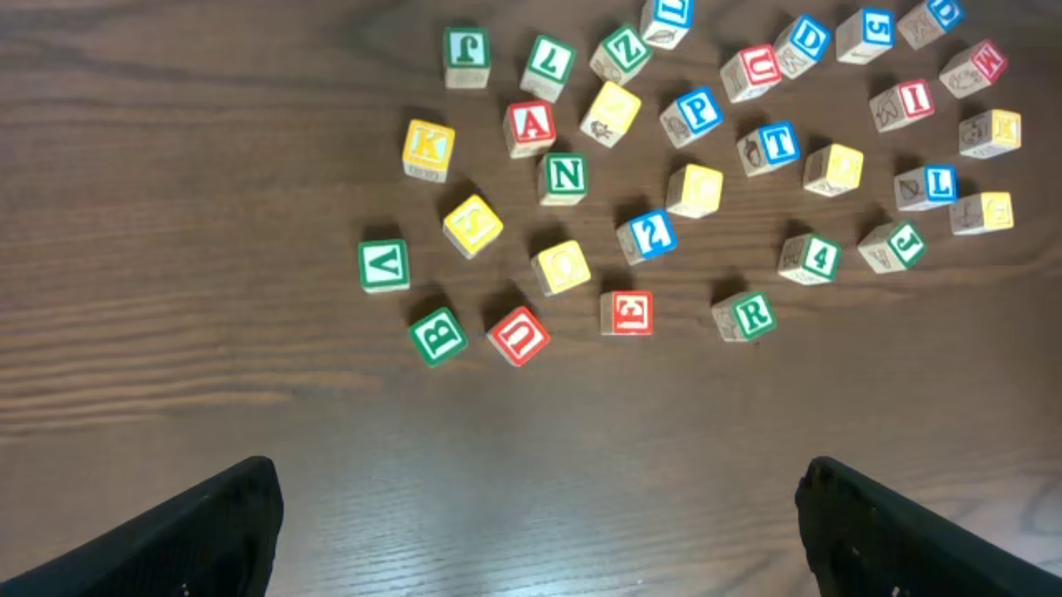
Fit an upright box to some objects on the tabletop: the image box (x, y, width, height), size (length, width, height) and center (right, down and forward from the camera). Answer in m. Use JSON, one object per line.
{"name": "yellow letter cube", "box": [403, 119, 52, 63], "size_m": [0.033, 0.031, 0.031], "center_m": [-0.071, -0.099, 0.375]}
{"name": "green letter cube", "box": [443, 28, 48, 62], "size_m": [0.031, 0.029, 0.030], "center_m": [-0.047, -0.169, 0.385]}
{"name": "red letter cube", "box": [503, 100, 55, 59], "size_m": [0.035, 0.033, 0.031], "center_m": [-0.004, -0.120, 0.389]}
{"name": "green letter cube", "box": [538, 153, 51, 53], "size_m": [0.033, 0.032, 0.031], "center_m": [0.021, -0.084, 0.391]}
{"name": "red letter cube", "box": [601, 290, 53, 45], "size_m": [0.033, 0.029, 0.030], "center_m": [0.067, 0.011, 0.392]}
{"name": "green letter cube", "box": [519, 35, 57, 68], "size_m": [0.034, 0.031, 0.030], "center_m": [0.011, -0.166, 0.396]}
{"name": "yellow letter cube", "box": [581, 81, 60, 67], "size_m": [0.033, 0.031, 0.031], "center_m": [0.058, -0.135, 0.402]}
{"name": "green letter cube", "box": [591, 25, 61, 61], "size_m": [0.033, 0.033, 0.030], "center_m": [0.067, -0.179, 0.408]}
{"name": "yellow letter cube", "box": [665, 164, 58, 55], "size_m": [0.035, 0.033, 0.031], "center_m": [0.121, -0.080, 0.410]}
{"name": "green letter cube", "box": [712, 292, 65, 50], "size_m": [0.035, 0.033, 0.030], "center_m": [0.160, 0.014, 0.410]}
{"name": "yellow letter cube", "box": [803, 143, 62, 54], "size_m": [0.035, 0.034, 0.030], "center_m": [0.242, -0.102, 0.435]}
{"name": "green letter cube", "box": [858, 222, 68, 52], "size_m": [0.036, 0.034, 0.030], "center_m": [0.295, -0.042, 0.440]}

